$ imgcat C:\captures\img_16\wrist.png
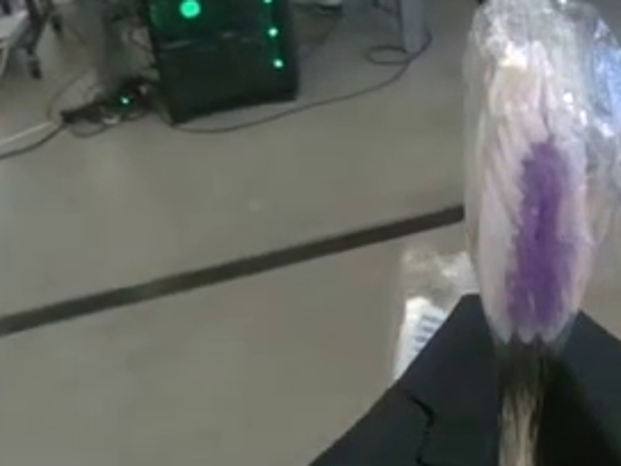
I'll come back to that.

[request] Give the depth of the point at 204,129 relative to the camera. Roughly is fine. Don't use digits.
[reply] Nine feet.
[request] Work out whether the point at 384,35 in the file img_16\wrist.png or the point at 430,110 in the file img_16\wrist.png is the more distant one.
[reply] The point at 384,35 in the file img_16\wrist.png.
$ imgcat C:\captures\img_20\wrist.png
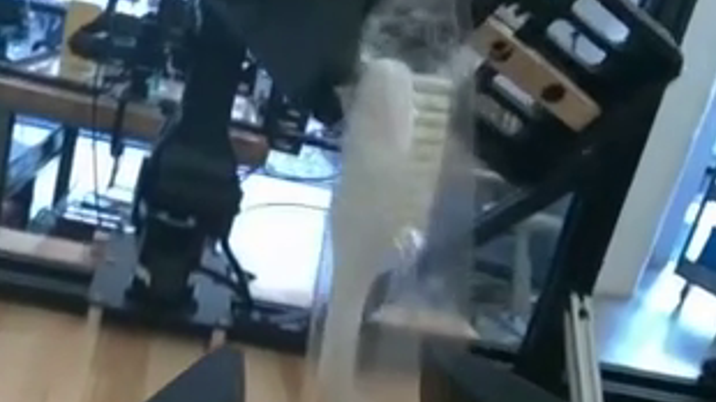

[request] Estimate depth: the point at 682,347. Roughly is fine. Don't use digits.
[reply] Twelve feet.
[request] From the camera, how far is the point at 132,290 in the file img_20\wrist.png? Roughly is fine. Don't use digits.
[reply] Two feet.
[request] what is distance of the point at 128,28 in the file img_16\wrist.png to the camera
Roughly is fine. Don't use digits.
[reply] Ten feet.
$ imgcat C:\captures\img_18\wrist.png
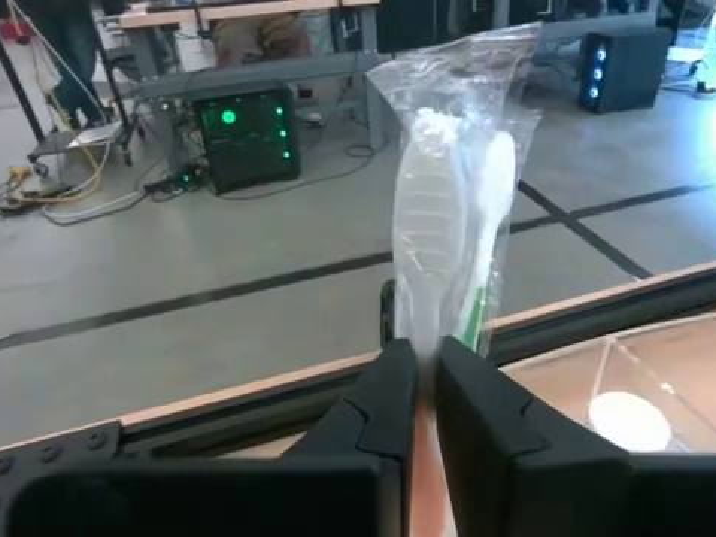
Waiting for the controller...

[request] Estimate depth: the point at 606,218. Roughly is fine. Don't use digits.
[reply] Seven feet.
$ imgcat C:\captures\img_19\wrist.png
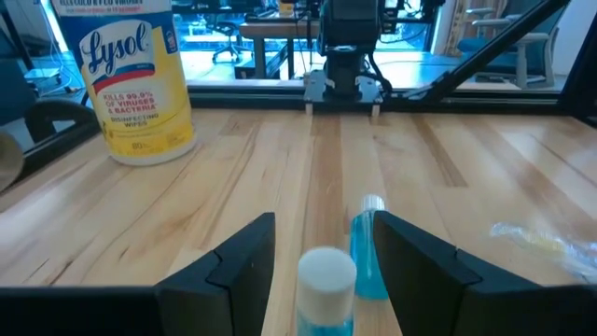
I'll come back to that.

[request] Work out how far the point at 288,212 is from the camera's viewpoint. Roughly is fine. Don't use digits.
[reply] One foot.
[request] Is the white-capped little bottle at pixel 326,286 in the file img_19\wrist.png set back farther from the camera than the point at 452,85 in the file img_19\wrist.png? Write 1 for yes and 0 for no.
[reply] 0
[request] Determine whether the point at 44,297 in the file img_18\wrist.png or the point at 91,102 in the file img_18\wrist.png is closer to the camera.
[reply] The point at 44,297 in the file img_18\wrist.png.
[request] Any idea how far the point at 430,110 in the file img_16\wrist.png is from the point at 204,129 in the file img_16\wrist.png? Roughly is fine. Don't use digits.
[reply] Three feet.
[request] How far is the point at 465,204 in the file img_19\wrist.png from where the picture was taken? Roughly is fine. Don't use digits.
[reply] One foot.
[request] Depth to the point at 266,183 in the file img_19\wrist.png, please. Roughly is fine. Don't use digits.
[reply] One foot.
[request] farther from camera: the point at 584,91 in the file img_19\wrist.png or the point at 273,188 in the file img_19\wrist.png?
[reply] The point at 584,91 in the file img_19\wrist.png.
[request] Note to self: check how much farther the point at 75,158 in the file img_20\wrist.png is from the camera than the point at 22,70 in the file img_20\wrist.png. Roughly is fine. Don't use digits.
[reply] Three feet.
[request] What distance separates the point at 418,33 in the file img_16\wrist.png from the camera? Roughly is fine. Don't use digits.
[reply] Ten feet.
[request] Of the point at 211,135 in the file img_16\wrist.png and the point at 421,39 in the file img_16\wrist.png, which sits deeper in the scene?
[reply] The point at 421,39 in the file img_16\wrist.png.
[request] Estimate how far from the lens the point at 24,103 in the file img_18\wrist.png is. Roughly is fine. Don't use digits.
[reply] Eleven feet.
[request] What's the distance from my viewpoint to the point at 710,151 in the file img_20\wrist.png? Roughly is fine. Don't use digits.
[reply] Fifteen feet.
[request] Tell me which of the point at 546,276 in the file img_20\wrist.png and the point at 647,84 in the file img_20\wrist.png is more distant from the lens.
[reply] The point at 546,276 in the file img_20\wrist.png.
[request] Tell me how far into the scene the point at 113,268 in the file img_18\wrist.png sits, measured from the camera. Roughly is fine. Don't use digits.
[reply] Seven feet.
